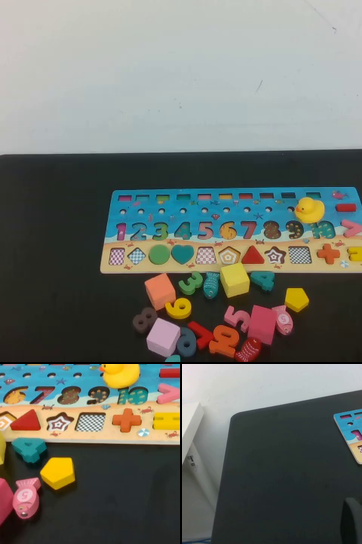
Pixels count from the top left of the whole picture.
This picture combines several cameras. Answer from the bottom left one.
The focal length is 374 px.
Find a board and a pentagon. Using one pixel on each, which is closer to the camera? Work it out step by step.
Board: at (64, 438), depth ≈ 39.4 cm
Pentagon: at (58, 472), depth ≈ 34.6 cm
Comparison: 34.6 < 39.4
Closer: pentagon
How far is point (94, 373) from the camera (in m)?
0.481
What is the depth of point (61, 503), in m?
0.331
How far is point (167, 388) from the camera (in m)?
0.437
